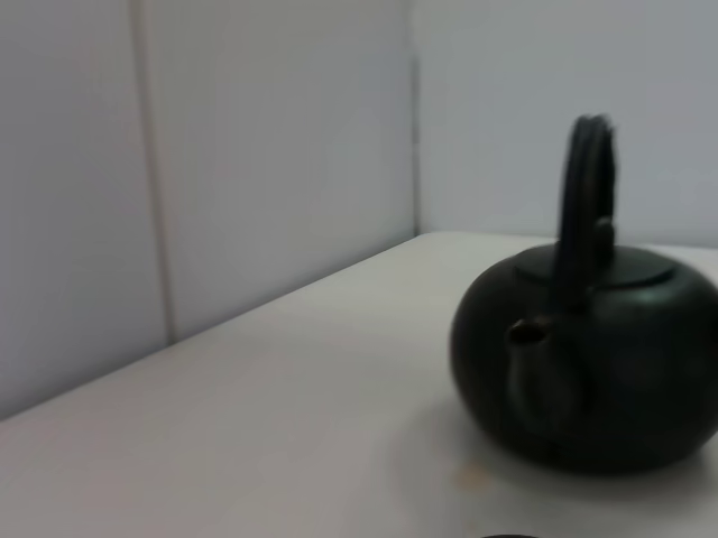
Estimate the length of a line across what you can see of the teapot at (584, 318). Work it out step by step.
Real size ≈ 11.6 cm
Endpoints: (462, 399), (675, 260)
Apparent size = √((675 − 462)² + (399 − 260)²) = 254 px
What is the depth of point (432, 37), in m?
0.769
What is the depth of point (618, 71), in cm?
68.6
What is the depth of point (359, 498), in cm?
30.6
